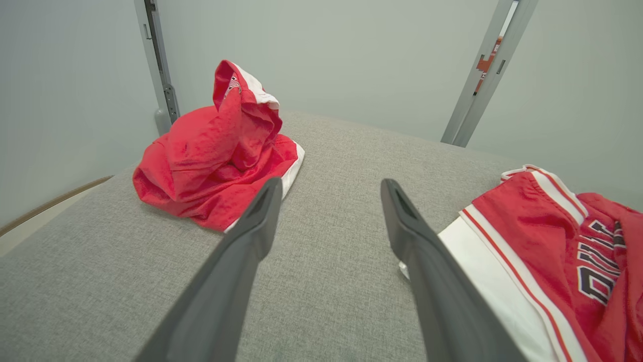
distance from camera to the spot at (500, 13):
55.2 centimeters
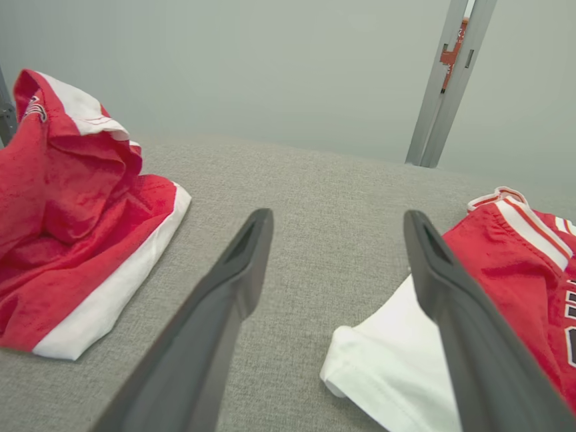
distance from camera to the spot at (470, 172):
71.8 centimeters
